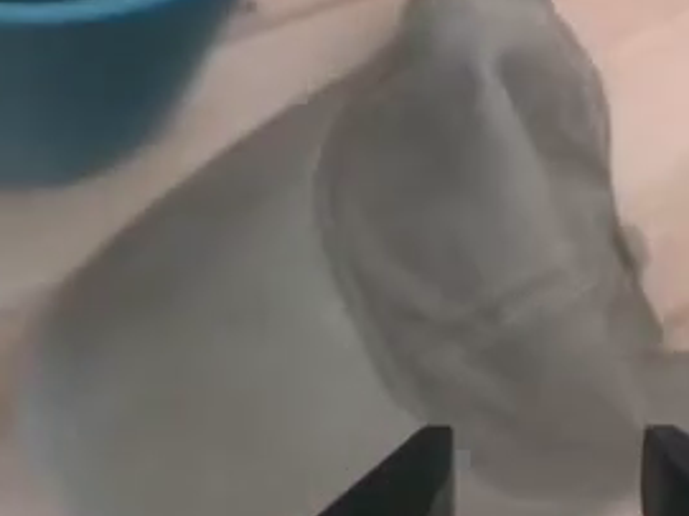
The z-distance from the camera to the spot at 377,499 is 81mm.
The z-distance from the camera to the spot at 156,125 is 221mm.
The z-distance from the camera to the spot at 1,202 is 222mm.
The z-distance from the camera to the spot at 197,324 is 179mm.
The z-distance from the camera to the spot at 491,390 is 172mm.
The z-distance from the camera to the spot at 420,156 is 180mm.
